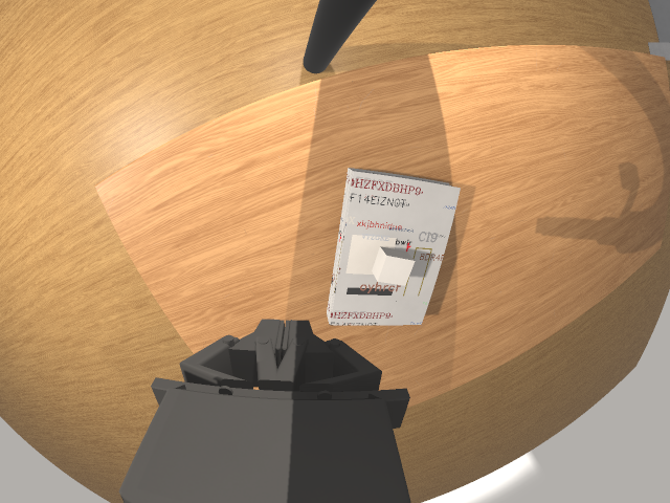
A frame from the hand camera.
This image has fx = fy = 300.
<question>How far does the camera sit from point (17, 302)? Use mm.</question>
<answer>1020 mm</answer>
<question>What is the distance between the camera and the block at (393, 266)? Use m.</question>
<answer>0.377 m</answer>
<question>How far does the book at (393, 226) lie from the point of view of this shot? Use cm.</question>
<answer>38.7 cm</answer>
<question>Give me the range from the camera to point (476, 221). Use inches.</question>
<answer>17.4 in</answer>
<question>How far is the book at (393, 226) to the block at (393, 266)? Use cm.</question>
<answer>5.3 cm</answer>
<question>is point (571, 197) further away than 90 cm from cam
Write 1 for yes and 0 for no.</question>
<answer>0</answer>
